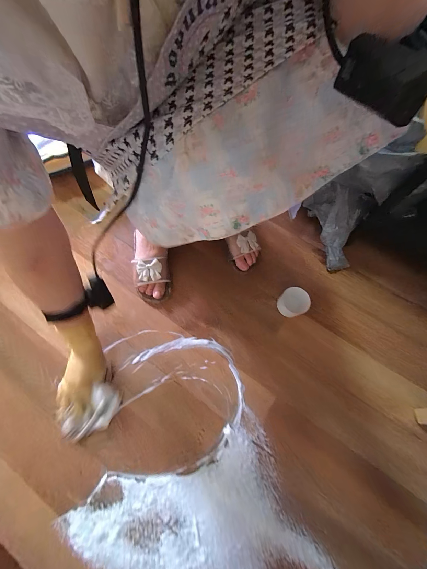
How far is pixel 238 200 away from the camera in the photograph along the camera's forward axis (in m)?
0.224

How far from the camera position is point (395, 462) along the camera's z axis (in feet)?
1.473

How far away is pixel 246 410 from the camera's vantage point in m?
0.468

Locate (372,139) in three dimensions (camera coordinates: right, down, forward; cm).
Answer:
(16.3, -14.9, 22.8)

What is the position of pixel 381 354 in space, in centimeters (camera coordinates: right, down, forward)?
(39.8, 16.6, 52.4)

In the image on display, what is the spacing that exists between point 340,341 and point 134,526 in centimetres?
55.5

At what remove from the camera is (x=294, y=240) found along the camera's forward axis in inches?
24.46

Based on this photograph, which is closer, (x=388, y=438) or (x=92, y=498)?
(x=92, y=498)

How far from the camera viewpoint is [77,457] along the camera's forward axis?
0.436 m

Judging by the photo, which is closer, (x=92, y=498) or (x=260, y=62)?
(x=260, y=62)

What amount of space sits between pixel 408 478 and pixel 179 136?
0.709 meters

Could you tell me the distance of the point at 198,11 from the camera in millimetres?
170

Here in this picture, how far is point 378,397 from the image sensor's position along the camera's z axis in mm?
491

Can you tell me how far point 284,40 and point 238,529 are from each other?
2.285ft

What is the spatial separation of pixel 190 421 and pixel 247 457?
0.131 metres

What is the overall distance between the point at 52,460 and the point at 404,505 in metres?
0.681

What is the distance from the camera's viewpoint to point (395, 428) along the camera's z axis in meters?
0.469

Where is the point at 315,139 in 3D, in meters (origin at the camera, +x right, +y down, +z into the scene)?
(0.109, -0.155, 0.237)

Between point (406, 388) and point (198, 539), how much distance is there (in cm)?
52.0

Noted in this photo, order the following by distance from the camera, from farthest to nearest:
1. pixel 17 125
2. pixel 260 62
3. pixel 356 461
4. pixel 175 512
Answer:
pixel 356 461
pixel 175 512
pixel 260 62
pixel 17 125

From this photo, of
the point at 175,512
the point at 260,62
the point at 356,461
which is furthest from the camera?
the point at 356,461

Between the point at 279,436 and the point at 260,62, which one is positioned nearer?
the point at 260,62

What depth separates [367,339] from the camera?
1.769 ft
